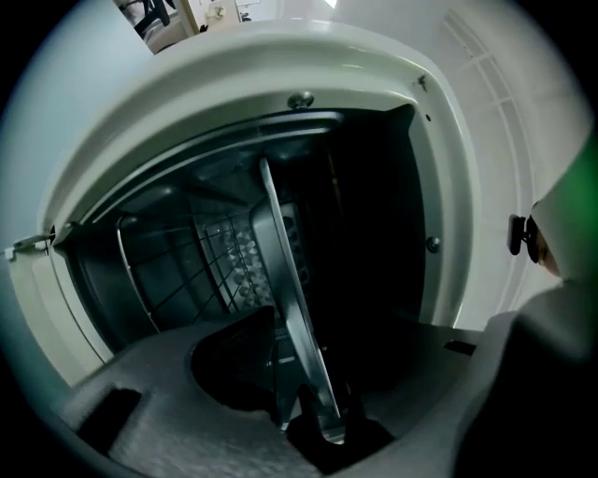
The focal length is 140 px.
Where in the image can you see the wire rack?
(168, 272)

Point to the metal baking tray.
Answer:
(279,272)

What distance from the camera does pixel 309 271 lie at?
0.941ft

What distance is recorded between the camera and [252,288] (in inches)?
11.33

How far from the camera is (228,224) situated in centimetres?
26.1

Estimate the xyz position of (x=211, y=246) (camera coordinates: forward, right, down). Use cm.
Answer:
(25.9, -17.5, 1.9)

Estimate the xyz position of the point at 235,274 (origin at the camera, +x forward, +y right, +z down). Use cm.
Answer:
(27.8, -13.1, 8.0)

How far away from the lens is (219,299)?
25.4 cm

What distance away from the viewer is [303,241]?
0.899 ft

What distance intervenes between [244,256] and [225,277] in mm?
64

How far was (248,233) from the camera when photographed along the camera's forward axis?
269 mm

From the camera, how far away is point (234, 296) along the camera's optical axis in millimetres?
283

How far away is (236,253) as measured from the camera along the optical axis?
27.1cm
